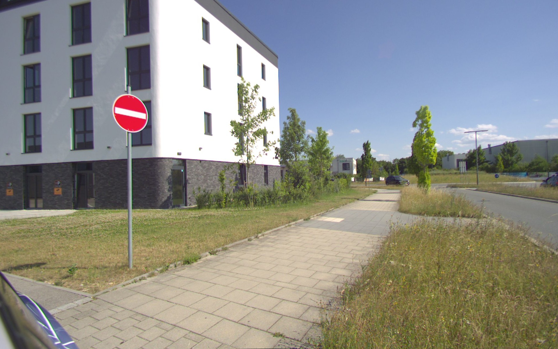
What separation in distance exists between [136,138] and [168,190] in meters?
3.76

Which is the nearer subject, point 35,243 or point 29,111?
point 35,243

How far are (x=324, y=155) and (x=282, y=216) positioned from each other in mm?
18263

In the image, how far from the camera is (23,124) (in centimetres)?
1920

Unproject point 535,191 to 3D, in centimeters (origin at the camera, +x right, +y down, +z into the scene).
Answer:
(1771, 118, 1967)

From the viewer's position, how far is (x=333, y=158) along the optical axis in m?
28.7

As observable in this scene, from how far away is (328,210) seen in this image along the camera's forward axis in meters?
12.5

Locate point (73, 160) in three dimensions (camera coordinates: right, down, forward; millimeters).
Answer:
(-12491, -797, 17957)

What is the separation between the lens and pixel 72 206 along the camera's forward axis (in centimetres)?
1797

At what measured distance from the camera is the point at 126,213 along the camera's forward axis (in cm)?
1461

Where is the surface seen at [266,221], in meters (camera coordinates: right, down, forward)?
(-0.27, 1.51, 9.46)

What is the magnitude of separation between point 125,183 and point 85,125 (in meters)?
4.76

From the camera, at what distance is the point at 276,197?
14.9 metres

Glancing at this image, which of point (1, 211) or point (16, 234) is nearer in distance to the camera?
point (16, 234)

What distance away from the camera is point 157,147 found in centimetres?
1630

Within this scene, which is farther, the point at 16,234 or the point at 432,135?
the point at 432,135

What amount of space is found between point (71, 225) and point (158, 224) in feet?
11.6

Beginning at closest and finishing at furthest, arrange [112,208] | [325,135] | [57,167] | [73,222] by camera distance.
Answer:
1. [73,222]
2. [112,208]
3. [57,167]
4. [325,135]

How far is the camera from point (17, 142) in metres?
19.1

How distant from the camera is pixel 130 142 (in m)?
17.2

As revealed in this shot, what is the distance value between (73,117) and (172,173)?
299 inches

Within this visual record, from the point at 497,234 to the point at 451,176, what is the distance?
52.4m

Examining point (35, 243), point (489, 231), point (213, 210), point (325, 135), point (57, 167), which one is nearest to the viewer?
point (489, 231)
